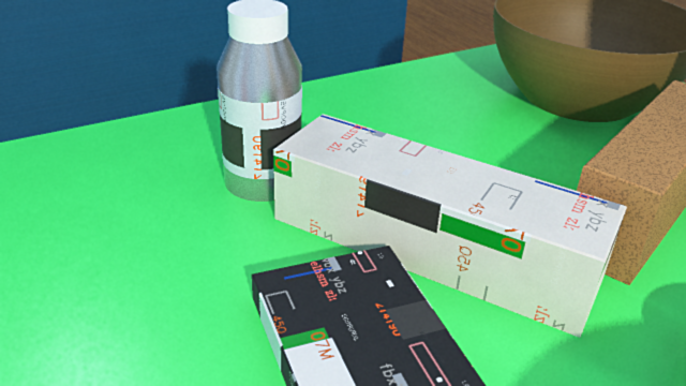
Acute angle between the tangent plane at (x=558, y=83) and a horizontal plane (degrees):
66
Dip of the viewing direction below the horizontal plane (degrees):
34
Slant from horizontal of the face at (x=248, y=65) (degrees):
65
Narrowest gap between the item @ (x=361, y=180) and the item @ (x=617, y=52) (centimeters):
13.6
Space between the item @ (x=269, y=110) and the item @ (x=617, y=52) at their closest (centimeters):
16.5
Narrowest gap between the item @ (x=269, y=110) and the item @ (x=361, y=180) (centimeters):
0.6
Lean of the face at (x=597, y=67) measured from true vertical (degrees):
9
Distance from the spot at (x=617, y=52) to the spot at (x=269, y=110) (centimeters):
32.5
